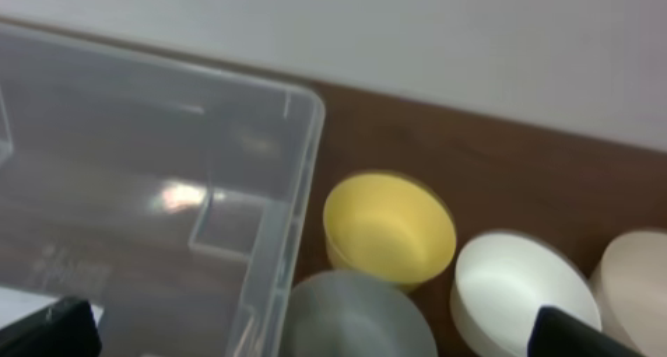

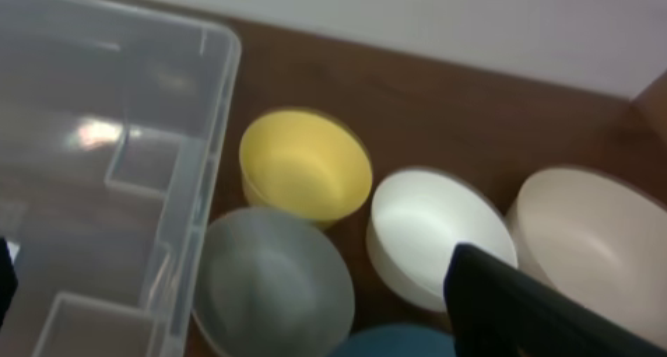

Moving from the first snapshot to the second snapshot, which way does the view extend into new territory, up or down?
Down
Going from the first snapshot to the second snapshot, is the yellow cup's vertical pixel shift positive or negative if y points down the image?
Negative
